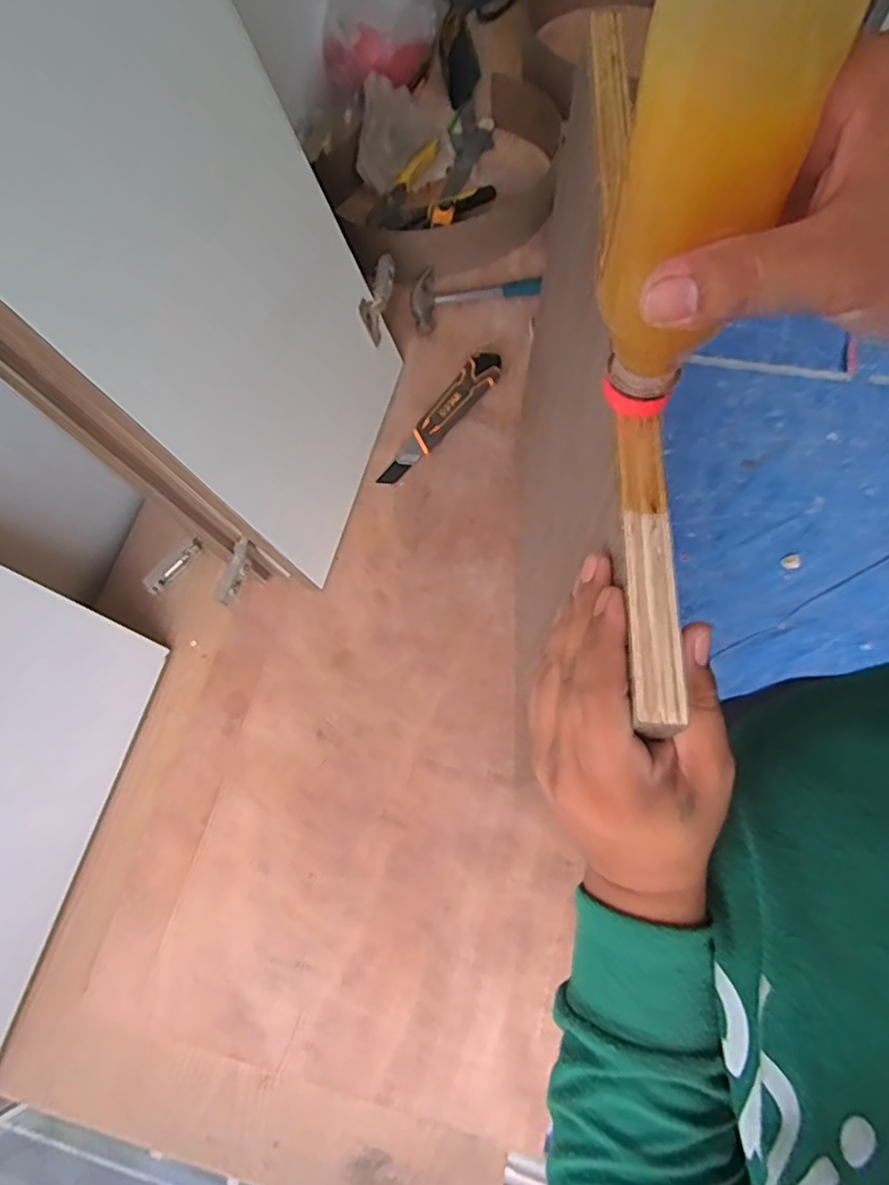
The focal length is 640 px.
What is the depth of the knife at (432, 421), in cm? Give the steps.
Edge pixels: (498, 354), (376, 483)
Actual size parallel to the image plane ≈ 23.3 cm
Apparent size = √((498 − 376)² + (483 − 354)²) = 178 px
Distance = focal length × actual size / apparent size = 640 × 23.3 / 178 = 83.8 cm
